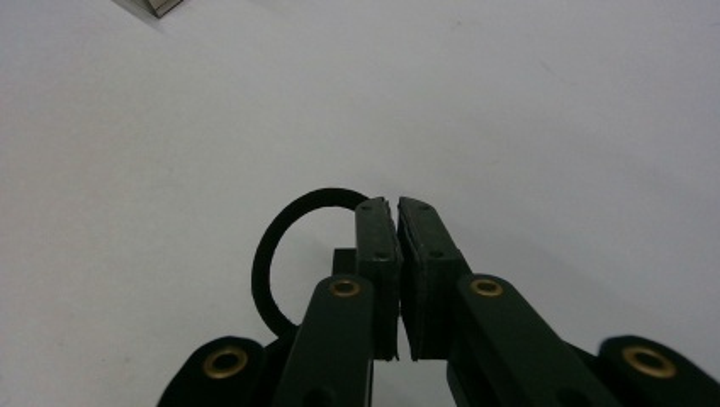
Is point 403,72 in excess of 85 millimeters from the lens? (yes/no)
yes

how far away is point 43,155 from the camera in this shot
186 millimeters

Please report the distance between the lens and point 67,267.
159 millimeters

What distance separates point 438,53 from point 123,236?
191 millimeters

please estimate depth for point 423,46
218 millimeters

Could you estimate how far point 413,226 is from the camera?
88 millimeters

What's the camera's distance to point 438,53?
215 millimeters

